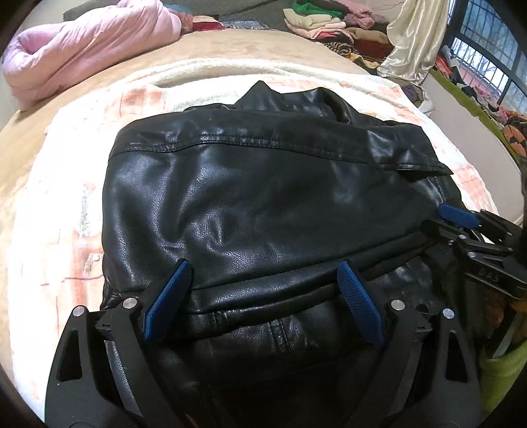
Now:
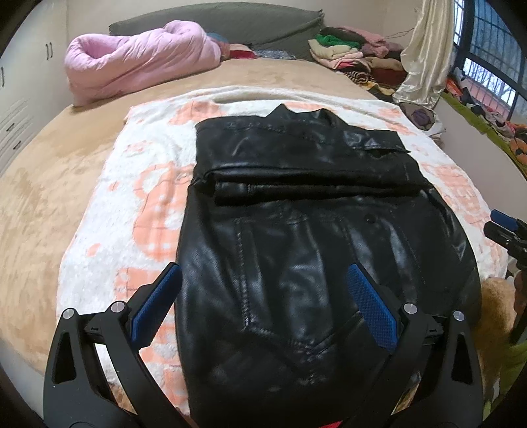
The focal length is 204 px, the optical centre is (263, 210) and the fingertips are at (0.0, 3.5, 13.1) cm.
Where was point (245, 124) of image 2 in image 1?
[193, 136]
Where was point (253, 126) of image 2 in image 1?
[209, 140]
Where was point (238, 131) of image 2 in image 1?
[181, 158]
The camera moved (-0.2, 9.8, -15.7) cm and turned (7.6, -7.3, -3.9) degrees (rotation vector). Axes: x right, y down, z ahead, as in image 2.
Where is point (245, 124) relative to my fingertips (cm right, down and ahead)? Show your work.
Same point in image 1: (193, 136)
Lens distortion: small
With the camera's turn undone = (193, 136) rotated by (-7.6, 7.3, 3.9) degrees = (227, 164)
Shift in y = 164 - 124 = 40 px
Pixels from centre = 164 - 210 = -46 px
Depth = (focal length * move down - pixels from centre * move ahead) / shift = (204 * 9.8 - (-46) * (-15.7)) / 40 = (1999.2 - 722.2) / 40 = 1277 / 40 = 31.9 cm
Right of the camera ~ -3.0 cm
Down from the camera ~ -14.4 cm
Offset = (right, down, depth) - fingertips = (-3.0, -14.4, 31.9) - (0.0, 3.5, 13.1) = (-3.0, -17.9, 18.8) cm
Between the fingers? no
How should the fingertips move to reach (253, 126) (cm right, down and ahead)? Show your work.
Same point in image 1: (209, 140)
Lens distortion: too large to triangulate
Depth by eye ~ 31.1 cm
Right of the camera ~ -1.6 cm
Down from the camera ~ -13.7 cm
Offset = (right, down, depth) - fingertips = (-1.6, -13.7, 31.1) - (0.0, 3.5, 13.1) = (-1.6, -17.2, 18.0) cm
Between the fingers? no
